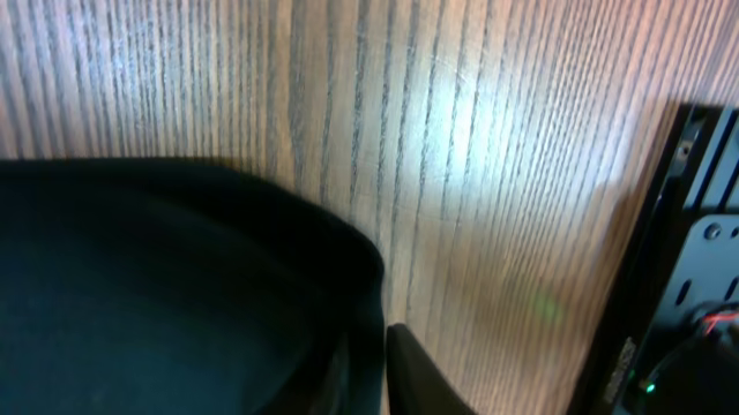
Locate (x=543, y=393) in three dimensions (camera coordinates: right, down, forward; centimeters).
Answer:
(11.4, 12.1, 23.9)

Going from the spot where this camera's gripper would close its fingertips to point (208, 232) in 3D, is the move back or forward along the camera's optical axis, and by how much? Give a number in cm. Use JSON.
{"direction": "forward", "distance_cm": 4.3}

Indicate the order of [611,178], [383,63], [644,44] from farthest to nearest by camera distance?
[611,178]
[644,44]
[383,63]

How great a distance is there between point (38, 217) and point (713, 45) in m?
0.303

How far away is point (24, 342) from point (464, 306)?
184 mm

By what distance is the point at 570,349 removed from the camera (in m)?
0.226

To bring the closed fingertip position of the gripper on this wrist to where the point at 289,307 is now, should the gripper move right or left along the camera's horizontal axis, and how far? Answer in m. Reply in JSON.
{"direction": "left", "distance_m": 0.032}

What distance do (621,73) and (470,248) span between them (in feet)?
0.362

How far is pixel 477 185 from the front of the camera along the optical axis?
0.172 meters

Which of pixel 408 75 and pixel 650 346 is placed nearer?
pixel 408 75

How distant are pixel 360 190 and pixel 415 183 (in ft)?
0.080

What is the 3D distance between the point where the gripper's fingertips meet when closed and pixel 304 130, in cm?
8.1

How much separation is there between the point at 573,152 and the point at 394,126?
9.7 centimetres

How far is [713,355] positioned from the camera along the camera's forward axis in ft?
0.674

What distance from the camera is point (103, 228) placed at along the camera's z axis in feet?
0.420

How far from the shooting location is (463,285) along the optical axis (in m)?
0.189

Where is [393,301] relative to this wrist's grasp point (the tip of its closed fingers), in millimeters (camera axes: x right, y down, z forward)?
(13, 11, 84)

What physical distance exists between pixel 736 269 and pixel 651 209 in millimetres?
53

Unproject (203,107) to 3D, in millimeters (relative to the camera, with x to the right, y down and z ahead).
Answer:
(-55, -34, 127)

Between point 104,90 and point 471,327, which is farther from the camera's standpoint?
point 471,327

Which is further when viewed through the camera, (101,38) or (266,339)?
(266,339)

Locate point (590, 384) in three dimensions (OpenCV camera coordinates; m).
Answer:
(0.132, 0.106, 0.219)

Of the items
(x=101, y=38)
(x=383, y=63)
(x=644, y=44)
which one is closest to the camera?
(x=101, y=38)

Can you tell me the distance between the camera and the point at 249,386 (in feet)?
0.529

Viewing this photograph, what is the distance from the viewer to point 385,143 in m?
0.152

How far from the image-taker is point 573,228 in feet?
0.657

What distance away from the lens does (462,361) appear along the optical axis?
0.679ft
